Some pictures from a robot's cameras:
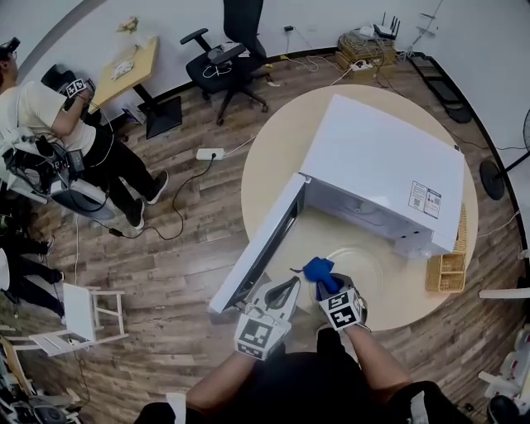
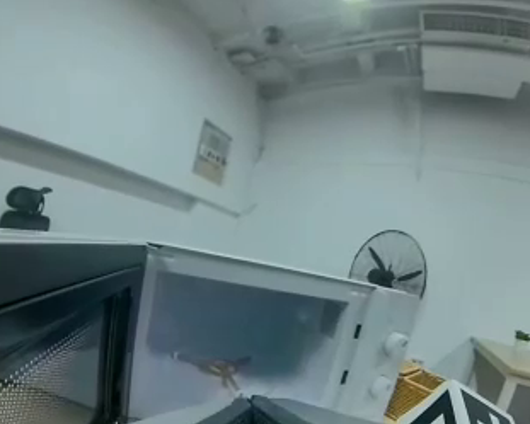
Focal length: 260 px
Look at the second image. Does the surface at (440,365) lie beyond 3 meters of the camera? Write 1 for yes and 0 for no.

0

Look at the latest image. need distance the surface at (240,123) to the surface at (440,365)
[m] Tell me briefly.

approx 3.1 meters

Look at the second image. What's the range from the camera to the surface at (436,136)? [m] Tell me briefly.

It's roughly 2.2 meters from the lens.

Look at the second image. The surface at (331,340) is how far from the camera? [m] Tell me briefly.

About 0.4 meters.

